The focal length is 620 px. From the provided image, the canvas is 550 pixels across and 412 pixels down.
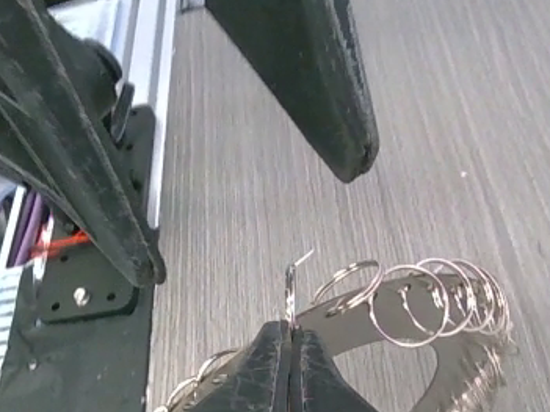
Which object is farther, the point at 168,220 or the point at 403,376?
the point at 168,220

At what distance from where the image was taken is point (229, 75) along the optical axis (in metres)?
0.540

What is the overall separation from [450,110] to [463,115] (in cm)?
1.1

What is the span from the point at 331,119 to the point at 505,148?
0.310 m

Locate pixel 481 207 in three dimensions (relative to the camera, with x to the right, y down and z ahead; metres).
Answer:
(0.133, 0.001, 0.390)

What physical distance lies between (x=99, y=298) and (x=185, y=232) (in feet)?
0.244

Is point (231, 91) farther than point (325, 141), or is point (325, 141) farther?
point (231, 91)

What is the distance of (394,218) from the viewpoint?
0.401 m

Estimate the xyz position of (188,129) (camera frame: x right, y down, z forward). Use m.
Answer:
(-0.069, -0.061, 0.508)

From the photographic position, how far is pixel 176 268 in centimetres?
41.9

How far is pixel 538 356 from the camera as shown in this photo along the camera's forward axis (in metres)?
0.319

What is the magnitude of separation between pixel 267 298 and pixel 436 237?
0.373 feet

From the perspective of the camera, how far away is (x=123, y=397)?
1.192 ft

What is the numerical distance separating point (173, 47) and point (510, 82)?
0.990ft

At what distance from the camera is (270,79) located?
0.519 ft

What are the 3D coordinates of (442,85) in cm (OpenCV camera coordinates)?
(12.7, -9.1, 47.0)

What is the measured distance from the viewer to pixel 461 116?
444 millimetres

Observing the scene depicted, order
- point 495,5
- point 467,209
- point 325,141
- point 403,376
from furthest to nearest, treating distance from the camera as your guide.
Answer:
point 495,5
point 467,209
point 403,376
point 325,141

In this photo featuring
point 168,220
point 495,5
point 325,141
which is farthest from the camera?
point 495,5

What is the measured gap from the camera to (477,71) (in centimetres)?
47.0

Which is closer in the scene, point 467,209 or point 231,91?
point 467,209

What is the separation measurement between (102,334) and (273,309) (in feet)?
0.372

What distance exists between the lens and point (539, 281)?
0.347 metres
